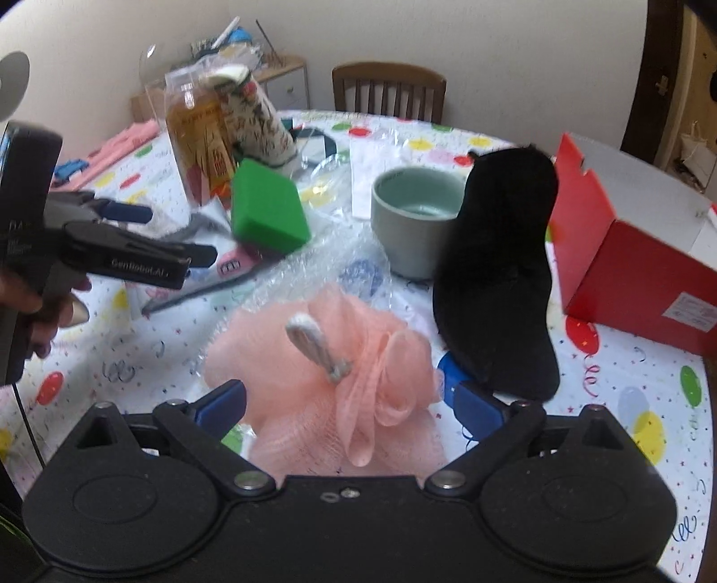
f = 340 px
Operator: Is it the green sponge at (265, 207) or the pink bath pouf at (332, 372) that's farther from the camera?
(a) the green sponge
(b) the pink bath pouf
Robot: a
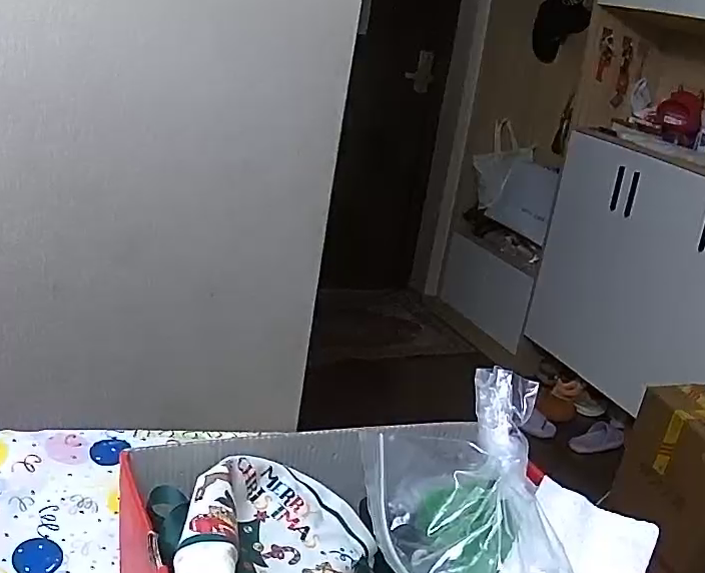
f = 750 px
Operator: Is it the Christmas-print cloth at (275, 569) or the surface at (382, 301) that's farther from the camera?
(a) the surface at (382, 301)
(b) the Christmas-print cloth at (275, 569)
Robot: a
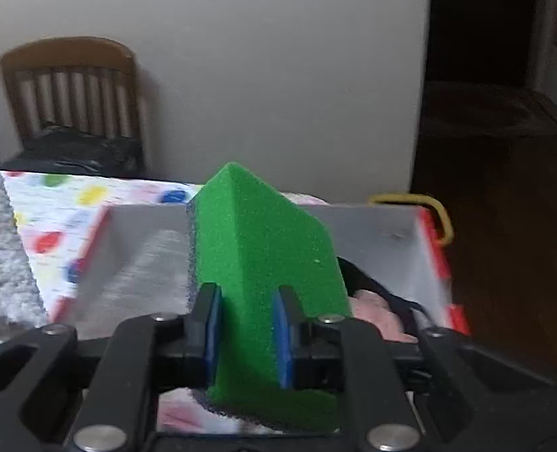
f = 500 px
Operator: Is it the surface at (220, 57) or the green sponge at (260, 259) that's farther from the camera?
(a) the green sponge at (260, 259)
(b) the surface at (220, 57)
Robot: b
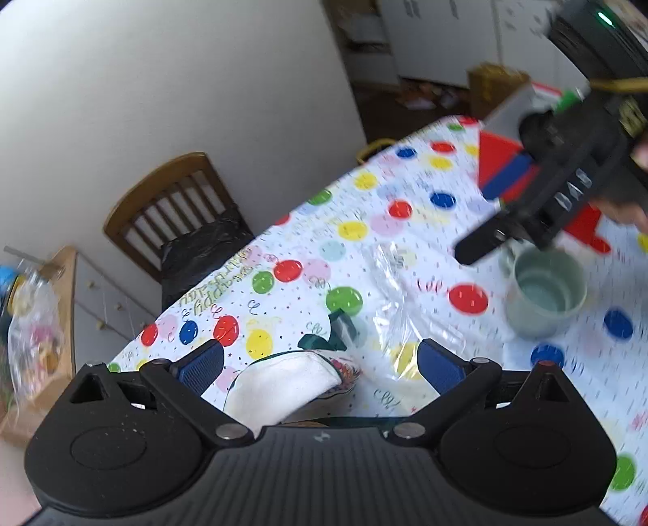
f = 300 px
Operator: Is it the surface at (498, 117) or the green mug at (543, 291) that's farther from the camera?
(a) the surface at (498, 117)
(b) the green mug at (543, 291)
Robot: a
